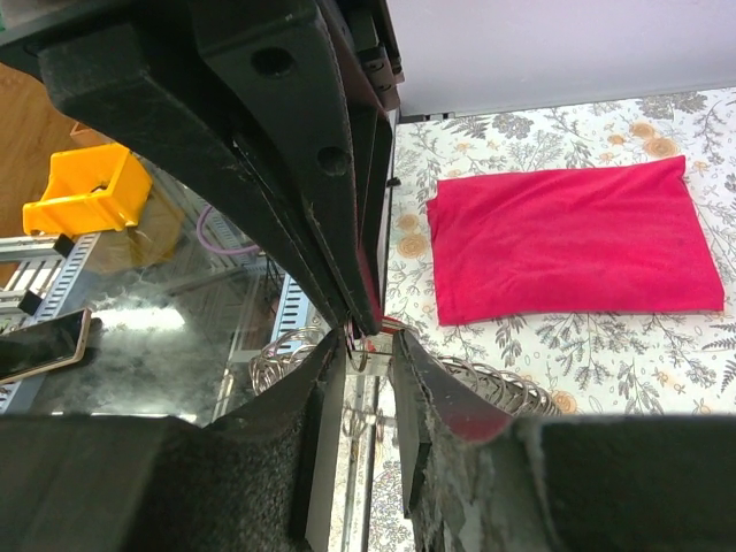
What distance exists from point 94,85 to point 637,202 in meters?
0.579

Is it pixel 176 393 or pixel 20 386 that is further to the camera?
pixel 20 386

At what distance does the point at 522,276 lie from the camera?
1.624 feet

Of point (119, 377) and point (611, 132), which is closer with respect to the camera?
point (119, 377)

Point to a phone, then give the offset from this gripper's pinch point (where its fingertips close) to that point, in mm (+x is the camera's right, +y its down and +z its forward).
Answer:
[41, 345], offset (-435, 66, 438)

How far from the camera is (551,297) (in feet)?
1.582

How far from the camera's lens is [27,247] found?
0.697 metres

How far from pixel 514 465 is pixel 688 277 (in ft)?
1.737

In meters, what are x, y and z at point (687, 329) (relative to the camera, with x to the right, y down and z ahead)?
(0.317, 0.049, 0.448)

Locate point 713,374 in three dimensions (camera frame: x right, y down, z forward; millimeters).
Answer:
(322, 88, 419)

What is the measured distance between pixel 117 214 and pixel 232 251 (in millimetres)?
205

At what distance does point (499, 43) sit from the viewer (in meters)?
0.671

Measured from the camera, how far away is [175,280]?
0.624 m

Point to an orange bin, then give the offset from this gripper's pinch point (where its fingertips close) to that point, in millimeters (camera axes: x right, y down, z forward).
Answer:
(85, 197), offset (-412, -140, 493)

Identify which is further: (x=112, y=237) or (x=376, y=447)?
(x=112, y=237)

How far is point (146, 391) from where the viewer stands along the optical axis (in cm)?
52.9

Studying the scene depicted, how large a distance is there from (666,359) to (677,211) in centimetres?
18.5

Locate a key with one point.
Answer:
(391, 327)

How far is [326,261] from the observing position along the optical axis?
143 millimetres

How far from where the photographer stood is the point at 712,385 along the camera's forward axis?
414 mm
